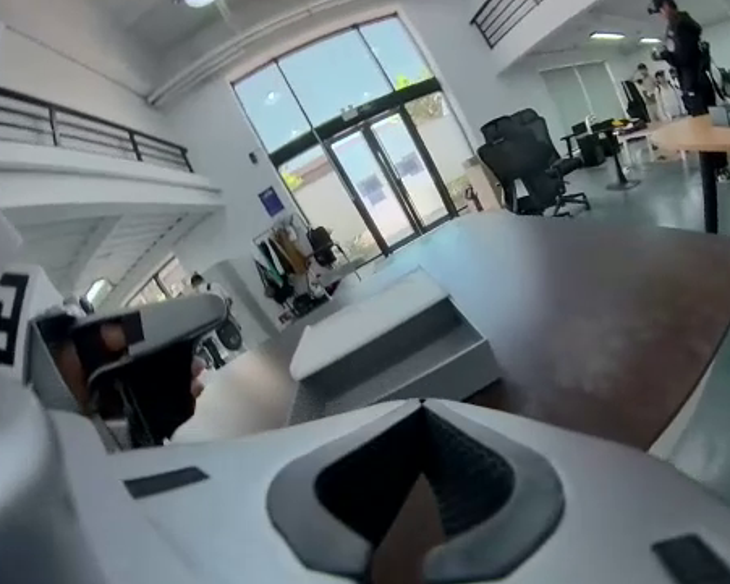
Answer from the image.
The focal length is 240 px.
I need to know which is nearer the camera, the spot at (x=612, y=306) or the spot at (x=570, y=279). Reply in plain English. Closer: the spot at (x=612, y=306)
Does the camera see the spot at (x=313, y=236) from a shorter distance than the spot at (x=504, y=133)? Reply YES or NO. NO
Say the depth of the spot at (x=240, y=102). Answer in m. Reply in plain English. The camera is 3.71 meters from the spot at (x=240, y=102).
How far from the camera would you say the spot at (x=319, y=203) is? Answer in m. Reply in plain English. It's about 4.46 meters away.
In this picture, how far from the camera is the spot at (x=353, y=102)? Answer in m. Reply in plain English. Looks like 3.93 meters.
